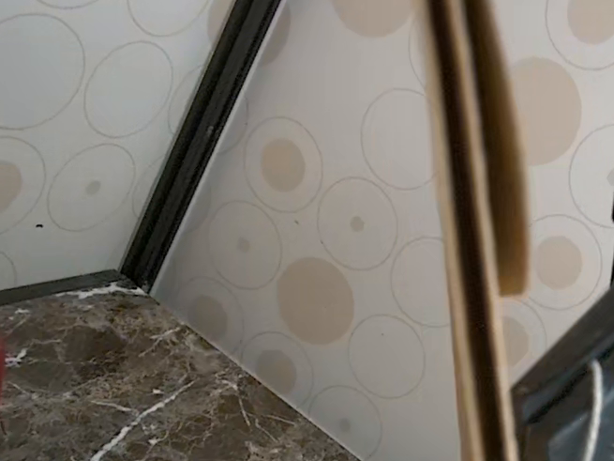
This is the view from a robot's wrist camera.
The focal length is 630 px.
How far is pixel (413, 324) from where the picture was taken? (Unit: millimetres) 790 millimetres
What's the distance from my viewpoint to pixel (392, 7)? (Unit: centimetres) 77.3 centimetres
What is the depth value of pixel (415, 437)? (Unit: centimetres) 80.0 centimetres
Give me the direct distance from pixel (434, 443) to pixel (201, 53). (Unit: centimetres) 50.4 centimetres
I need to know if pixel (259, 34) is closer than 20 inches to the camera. No
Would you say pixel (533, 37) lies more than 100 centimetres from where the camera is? No
